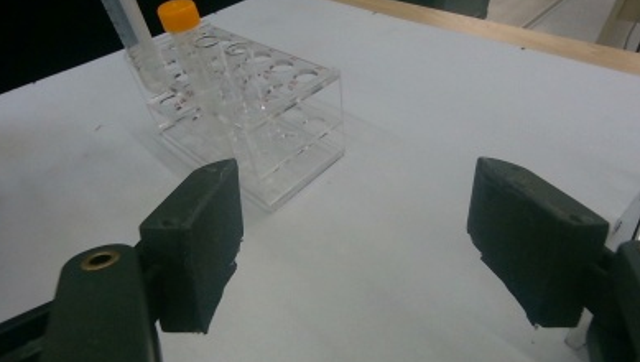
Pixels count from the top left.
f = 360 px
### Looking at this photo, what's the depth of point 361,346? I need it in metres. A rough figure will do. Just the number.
0.18

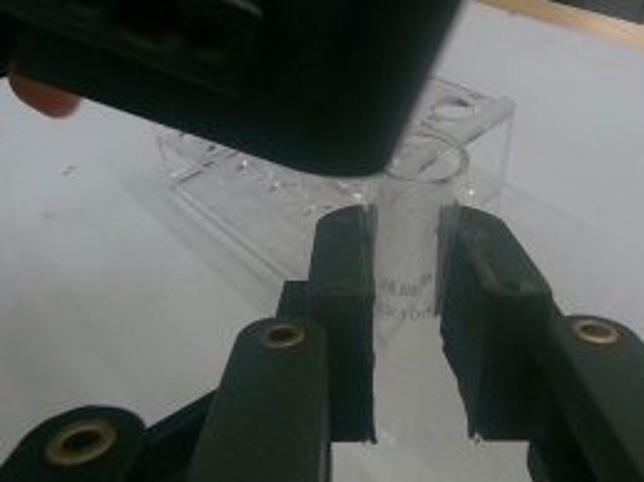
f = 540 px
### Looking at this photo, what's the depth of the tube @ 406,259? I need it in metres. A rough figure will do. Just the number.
0.09

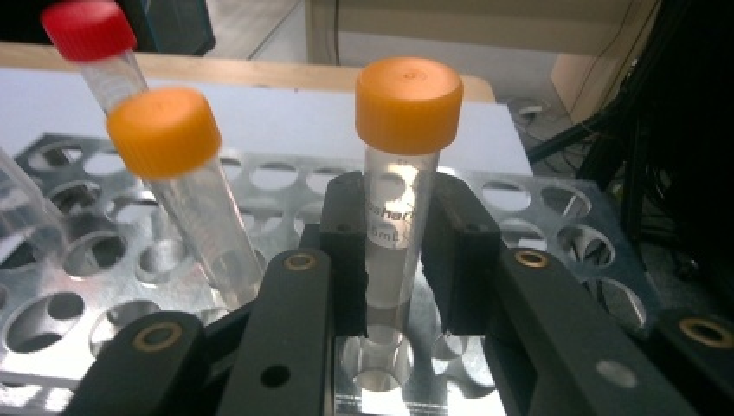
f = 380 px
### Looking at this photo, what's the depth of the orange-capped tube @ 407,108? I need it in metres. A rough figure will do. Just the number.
0.06

